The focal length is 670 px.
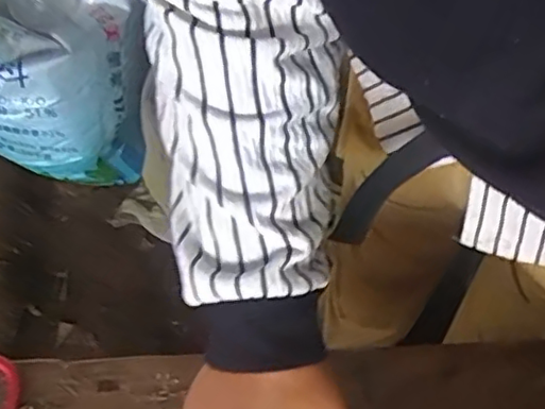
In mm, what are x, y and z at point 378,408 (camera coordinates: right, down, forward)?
(85, 163, 526)

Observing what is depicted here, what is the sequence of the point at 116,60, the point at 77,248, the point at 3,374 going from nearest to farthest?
1. the point at 3,374
2. the point at 116,60
3. the point at 77,248

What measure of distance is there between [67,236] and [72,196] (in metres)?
0.11

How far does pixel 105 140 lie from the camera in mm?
1326

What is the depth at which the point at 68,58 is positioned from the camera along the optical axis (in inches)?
47.43

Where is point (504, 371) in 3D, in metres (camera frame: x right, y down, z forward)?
(0.200, 0.145, 0.571)

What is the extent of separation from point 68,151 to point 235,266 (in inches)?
38.97

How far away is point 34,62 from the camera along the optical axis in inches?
46.55

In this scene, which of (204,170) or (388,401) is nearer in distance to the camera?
(204,170)

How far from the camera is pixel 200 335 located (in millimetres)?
1263

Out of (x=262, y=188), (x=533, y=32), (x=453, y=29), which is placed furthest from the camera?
(x=262, y=188)

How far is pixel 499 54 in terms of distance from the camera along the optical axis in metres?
0.23

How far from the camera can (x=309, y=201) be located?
390 mm

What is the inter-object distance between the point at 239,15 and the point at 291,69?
3.9 cm

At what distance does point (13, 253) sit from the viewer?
1.31 metres

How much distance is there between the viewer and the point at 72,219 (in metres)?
1.44

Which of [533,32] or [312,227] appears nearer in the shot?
[533,32]

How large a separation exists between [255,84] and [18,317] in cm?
105.1

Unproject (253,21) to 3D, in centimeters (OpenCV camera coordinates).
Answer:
(-1.0, -9.5, 35.0)

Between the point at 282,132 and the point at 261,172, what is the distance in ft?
0.08

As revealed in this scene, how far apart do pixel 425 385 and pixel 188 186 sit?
0.950ft

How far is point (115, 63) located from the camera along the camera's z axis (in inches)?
48.78

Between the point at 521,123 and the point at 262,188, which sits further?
the point at 262,188
